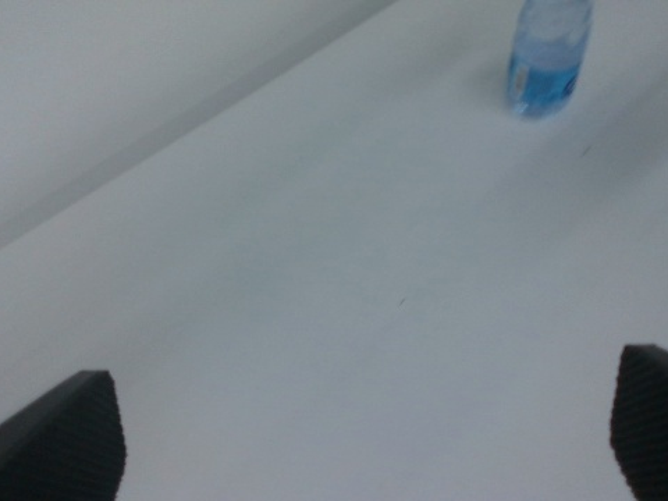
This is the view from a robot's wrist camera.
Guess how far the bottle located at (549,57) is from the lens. ~561 millimetres.
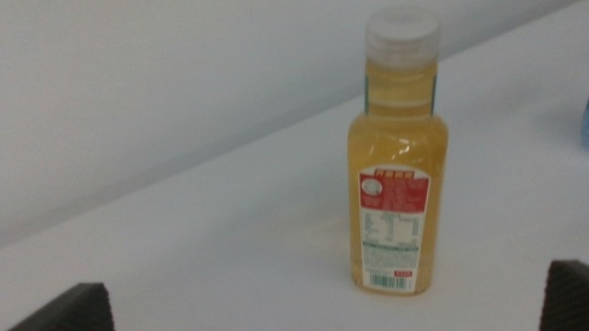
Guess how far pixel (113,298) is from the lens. ~422 millimetres.
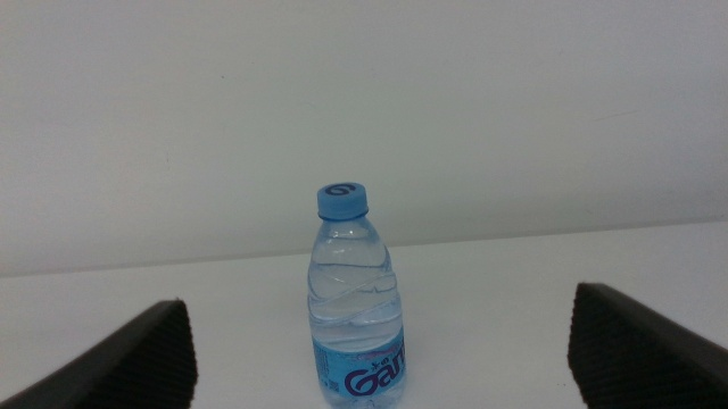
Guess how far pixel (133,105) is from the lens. ~580 millimetres.
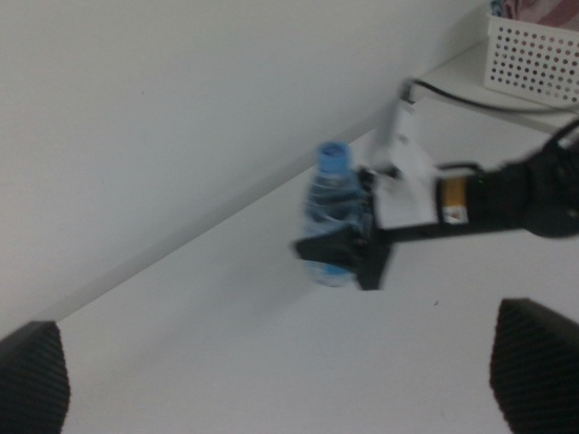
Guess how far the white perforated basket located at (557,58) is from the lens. ~881 millimetres.
